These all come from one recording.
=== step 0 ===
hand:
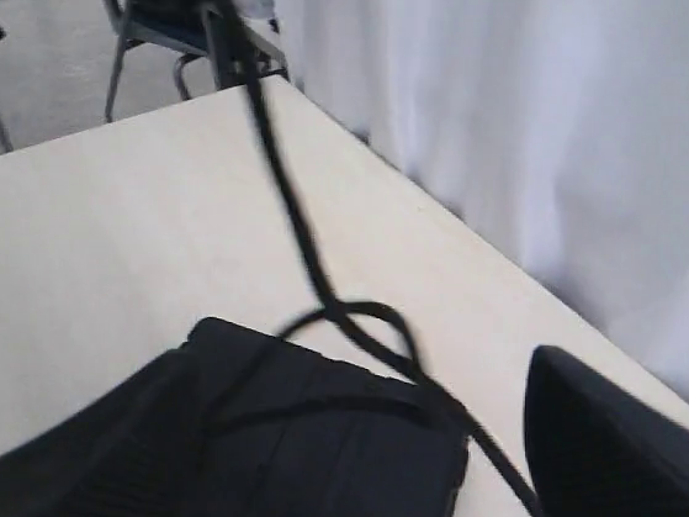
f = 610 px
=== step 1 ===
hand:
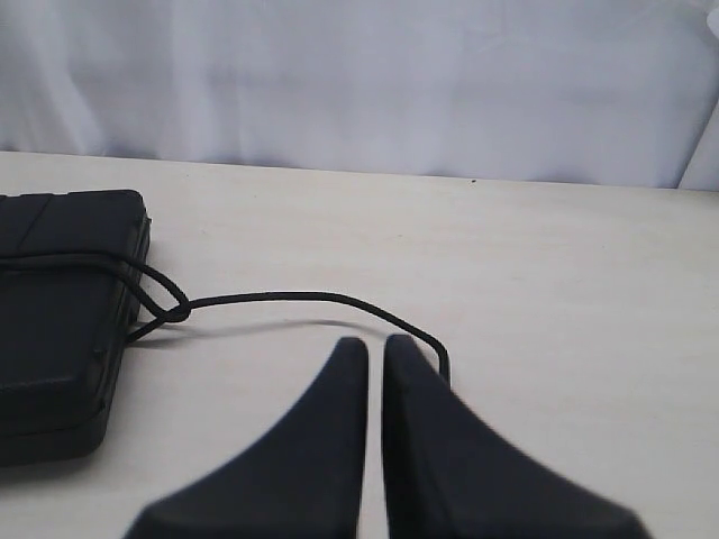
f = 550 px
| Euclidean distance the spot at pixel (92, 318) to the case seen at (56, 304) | 1.1 inches |
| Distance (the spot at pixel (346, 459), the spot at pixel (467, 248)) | 20.1 inches |
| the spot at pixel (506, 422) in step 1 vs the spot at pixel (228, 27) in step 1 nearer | the spot at pixel (506, 422) in step 1 |
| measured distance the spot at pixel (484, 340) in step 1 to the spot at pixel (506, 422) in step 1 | 3.3 inches |
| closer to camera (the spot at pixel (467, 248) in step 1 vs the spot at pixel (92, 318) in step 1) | the spot at pixel (92, 318) in step 1 |
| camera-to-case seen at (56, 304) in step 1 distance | 13.9 inches |
